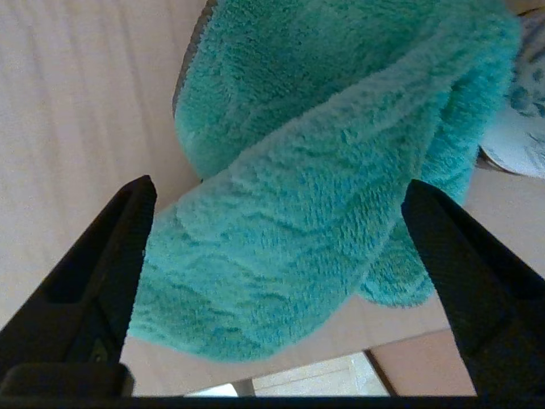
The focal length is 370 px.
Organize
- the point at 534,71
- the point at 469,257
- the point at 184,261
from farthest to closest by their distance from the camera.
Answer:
the point at 184,261 > the point at 534,71 > the point at 469,257

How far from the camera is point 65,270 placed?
0.263 feet

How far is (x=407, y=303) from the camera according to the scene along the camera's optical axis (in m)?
0.177

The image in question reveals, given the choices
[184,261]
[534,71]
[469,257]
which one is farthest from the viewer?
[184,261]

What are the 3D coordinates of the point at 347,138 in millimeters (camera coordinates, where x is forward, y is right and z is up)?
(110, 22, 20)

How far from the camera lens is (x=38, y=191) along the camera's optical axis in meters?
0.177

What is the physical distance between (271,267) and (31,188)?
0.420ft

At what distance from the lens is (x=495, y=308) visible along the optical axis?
3.19 inches

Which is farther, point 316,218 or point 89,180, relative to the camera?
point 89,180

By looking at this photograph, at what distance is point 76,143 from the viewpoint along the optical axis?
0.174m

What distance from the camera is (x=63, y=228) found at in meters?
0.182

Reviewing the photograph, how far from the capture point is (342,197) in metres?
0.125

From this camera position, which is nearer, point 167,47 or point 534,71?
point 534,71

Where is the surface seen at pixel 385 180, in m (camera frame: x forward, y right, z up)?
(0.125, 0.037, 0.008)

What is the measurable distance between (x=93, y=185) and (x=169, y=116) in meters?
0.052

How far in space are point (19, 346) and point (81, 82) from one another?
0.141 m

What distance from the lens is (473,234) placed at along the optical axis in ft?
0.316

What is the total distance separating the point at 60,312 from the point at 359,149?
0.090 metres

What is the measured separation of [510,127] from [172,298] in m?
0.143

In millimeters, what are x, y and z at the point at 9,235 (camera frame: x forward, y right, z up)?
(180, -135, -16)

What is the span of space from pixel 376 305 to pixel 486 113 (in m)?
0.112

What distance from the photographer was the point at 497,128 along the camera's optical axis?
129mm

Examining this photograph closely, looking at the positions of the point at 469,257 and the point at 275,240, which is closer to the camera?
the point at 469,257
